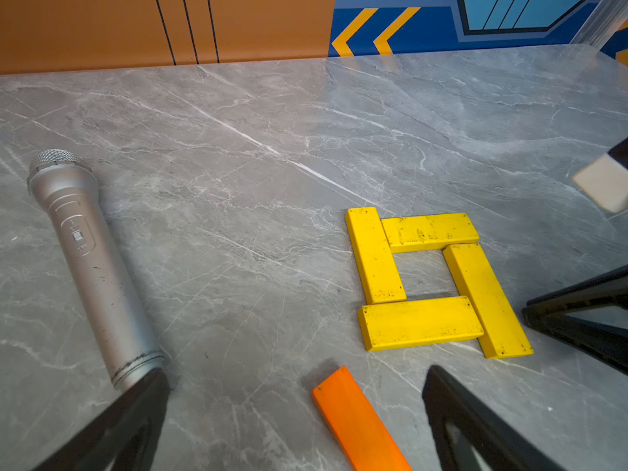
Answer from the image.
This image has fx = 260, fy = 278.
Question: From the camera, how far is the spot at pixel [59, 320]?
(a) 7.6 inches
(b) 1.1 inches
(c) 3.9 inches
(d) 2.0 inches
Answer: a

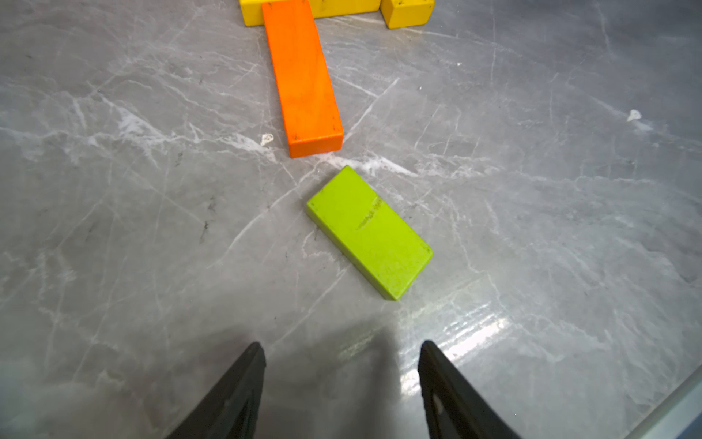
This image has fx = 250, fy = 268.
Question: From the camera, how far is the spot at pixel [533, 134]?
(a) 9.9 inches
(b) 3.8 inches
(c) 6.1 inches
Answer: c

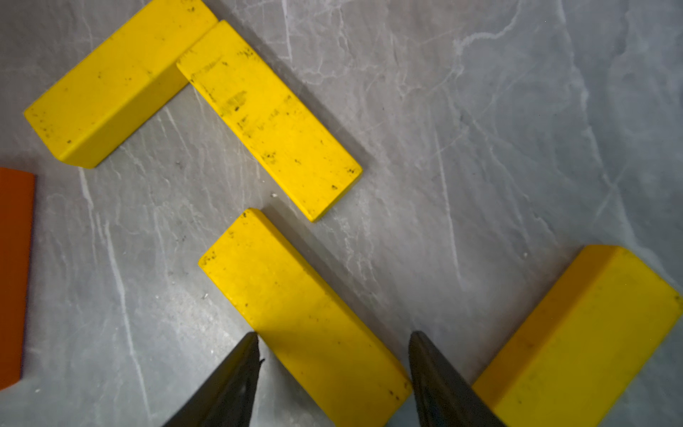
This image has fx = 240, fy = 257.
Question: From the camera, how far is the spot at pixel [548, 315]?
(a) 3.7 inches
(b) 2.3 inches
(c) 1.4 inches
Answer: a

